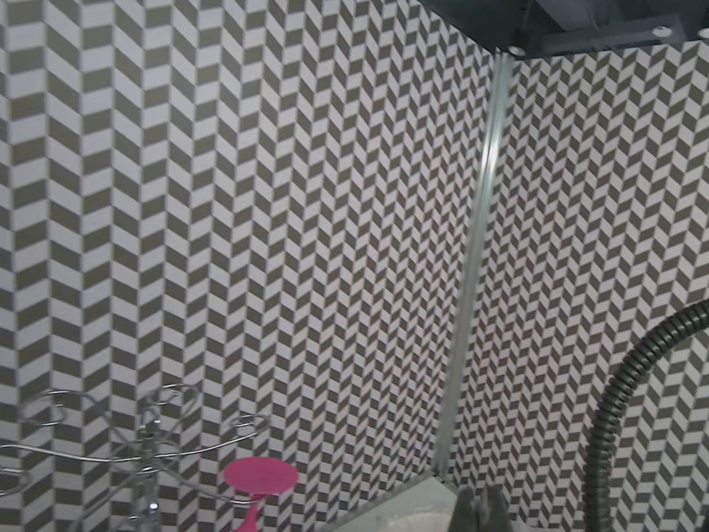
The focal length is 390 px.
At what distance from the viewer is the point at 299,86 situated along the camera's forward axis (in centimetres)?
57.3

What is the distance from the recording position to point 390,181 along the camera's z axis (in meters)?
0.69

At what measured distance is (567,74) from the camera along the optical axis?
63.9 centimetres

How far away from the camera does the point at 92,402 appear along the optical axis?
55.2cm

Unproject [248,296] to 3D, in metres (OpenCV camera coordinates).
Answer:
(-0.139, 0.043, 0.612)

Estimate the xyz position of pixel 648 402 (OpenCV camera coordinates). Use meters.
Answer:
(0.471, 0.208, 0.532)

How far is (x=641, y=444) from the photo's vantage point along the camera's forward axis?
541 millimetres

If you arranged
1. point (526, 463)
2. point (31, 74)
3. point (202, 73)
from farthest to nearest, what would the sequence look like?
1. point (526, 463)
2. point (202, 73)
3. point (31, 74)

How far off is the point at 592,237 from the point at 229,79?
22.85 inches

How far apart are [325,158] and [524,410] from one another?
0.58 meters

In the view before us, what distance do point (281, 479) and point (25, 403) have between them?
0.29 metres

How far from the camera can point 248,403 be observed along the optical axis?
650mm

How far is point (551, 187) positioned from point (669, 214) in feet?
0.69

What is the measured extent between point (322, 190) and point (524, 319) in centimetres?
44.2

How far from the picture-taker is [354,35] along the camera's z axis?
0.59 m

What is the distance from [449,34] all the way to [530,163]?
25.9 centimetres

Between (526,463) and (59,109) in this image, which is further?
(526,463)

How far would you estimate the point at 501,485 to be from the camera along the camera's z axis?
0.78m

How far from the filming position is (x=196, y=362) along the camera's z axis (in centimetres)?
60.0

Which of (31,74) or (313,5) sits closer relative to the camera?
(31,74)

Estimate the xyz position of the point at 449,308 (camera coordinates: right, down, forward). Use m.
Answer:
(0.210, 0.089, 0.821)

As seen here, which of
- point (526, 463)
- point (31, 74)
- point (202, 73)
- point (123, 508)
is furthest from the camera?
point (526, 463)

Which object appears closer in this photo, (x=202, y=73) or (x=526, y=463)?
(x=202, y=73)
